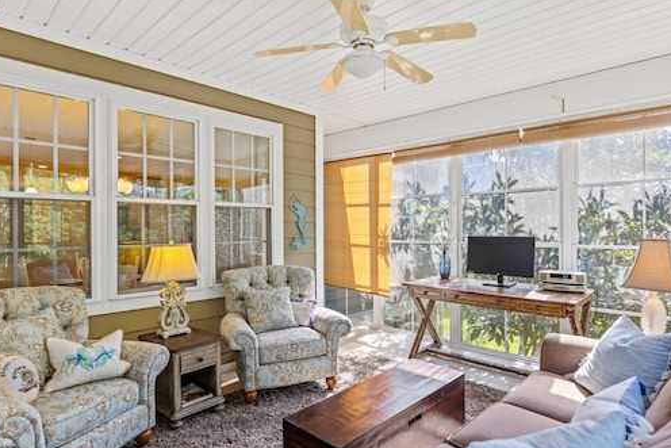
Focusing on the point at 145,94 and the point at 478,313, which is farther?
the point at 478,313

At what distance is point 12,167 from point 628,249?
4.72 meters

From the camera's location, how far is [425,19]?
2537 mm

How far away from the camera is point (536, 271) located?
387 centimetres

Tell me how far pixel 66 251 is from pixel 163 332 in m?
0.91

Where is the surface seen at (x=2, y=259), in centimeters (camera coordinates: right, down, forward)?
(-222, 24, 263)

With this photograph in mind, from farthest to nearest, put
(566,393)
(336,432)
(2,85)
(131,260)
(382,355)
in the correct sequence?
(382,355) → (131,260) → (2,85) → (566,393) → (336,432)

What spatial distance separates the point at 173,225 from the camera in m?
3.44

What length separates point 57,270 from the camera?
9.35 ft

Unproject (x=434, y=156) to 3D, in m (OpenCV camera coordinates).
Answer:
(1.11, -0.75, 4.51)

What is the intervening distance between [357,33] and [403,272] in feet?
10.8

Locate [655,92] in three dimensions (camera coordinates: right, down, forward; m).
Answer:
(2.50, -1.02, 3.17)

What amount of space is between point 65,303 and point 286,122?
105 inches

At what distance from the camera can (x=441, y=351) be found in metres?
4.24

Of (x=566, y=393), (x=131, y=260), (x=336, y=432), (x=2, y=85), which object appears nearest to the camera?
(x=336, y=432)

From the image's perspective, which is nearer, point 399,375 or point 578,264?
point 399,375

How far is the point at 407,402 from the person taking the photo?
213 centimetres

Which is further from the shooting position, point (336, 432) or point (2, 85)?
point (2, 85)

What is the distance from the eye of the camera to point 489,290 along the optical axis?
355cm

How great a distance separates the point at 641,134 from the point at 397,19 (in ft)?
7.77

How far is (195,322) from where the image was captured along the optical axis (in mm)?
3529

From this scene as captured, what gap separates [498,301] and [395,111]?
94.1 inches

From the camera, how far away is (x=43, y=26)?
8.83 ft
